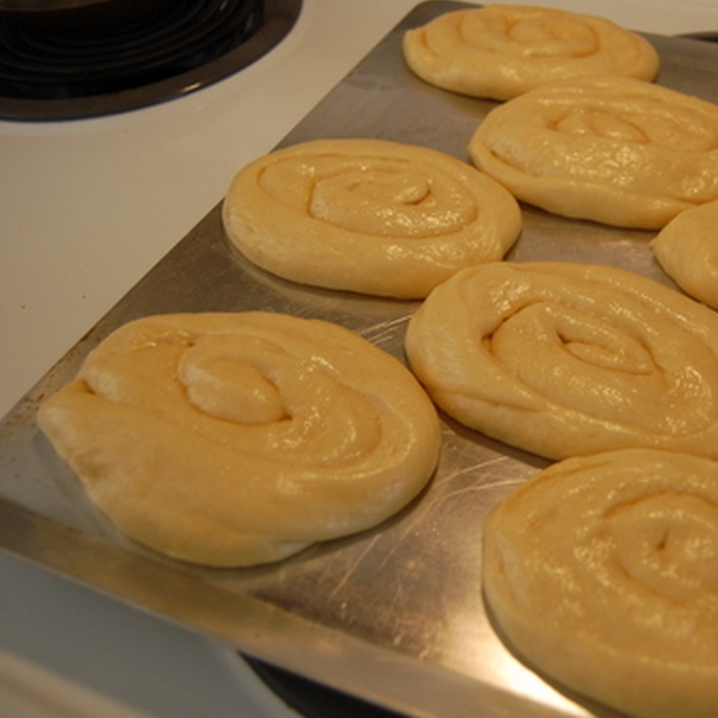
Is the spiral dough bun @ column 243, row 433 in front of point column 62, row 288, as seen from the camera? Answer yes or no. Yes
What's the z-distance of point column 621, row 286 from the camera? It's roughly 43.2cm from the lens.
Measure the spiral dough bun @ column 243, row 433 to point column 62, row 288, straight line. That's roughly 12.4cm.
Depth of point column 201, row 572 from the viewer? 34.9cm.
Distance between point column 621, row 286 and point column 601, row 512 please Straight line: 10.7cm.
Estimate the camera's range to point column 601, row 512. Maybe 35.4cm.
